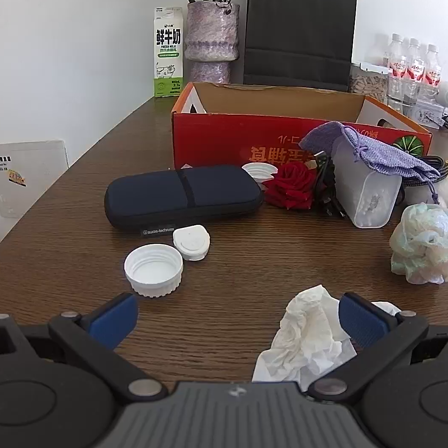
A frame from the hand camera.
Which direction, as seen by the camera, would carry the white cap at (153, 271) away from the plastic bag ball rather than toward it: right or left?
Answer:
left
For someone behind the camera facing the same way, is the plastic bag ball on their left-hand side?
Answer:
no
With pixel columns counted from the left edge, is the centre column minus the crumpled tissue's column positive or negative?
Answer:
negative
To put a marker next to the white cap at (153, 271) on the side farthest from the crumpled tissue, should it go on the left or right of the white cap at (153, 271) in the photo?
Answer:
left
